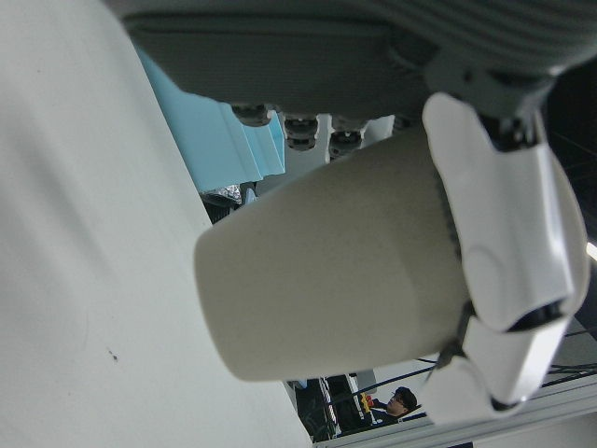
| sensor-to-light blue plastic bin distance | 56.2 cm |
